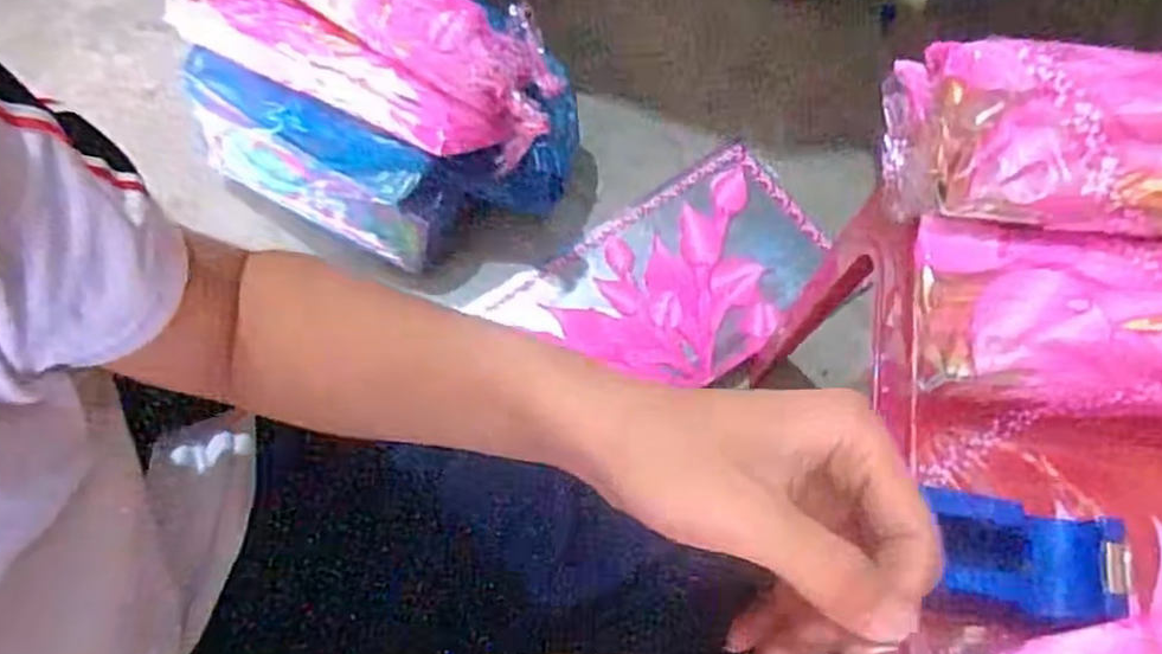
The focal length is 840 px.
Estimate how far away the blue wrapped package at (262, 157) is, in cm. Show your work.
Edge pixels: (182, 79), (461, 220)
Actual size: about 36.3 cm
Apparent size = sqrt((461 - 182)^2 + (220 - 79)^2) = 313 px
Distance = focal length * actual size / apparent size = 840 * 36.3 / 313 = 97.4 cm
